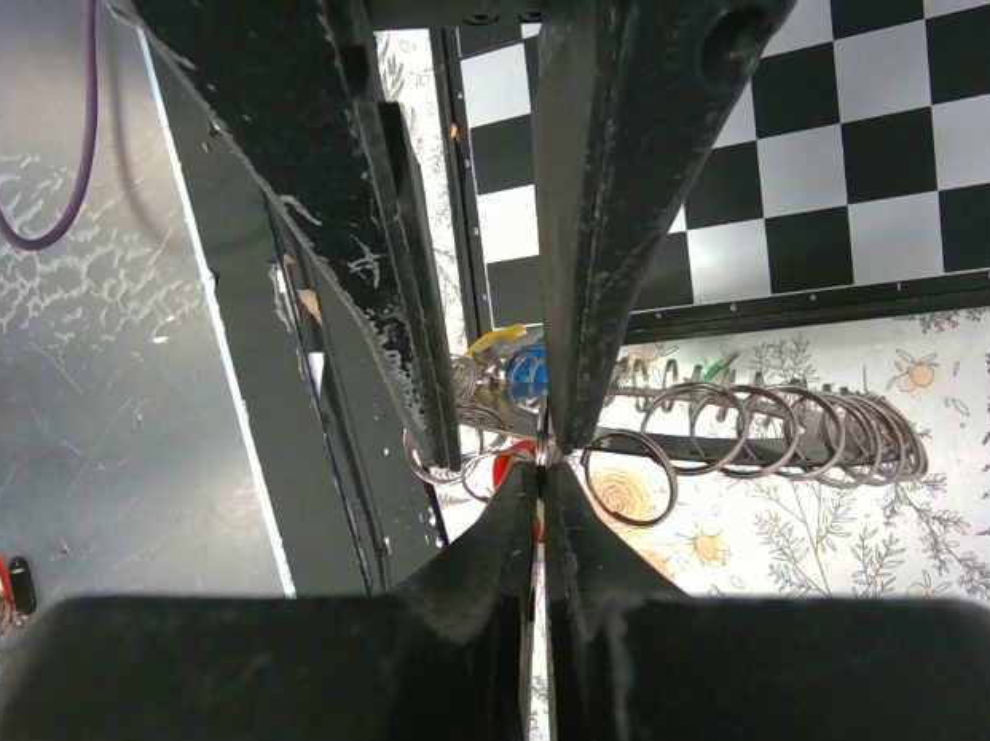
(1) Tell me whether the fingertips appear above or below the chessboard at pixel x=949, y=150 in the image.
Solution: In the image, the fingertips are below the chessboard at pixel x=949, y=150.
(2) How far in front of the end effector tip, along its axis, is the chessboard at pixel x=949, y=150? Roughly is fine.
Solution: 18 centimeters in the pointing direction.
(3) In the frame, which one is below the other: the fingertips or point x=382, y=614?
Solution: Point x=382, y=614 appears below the fingertips in the frame.
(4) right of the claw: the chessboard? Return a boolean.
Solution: true
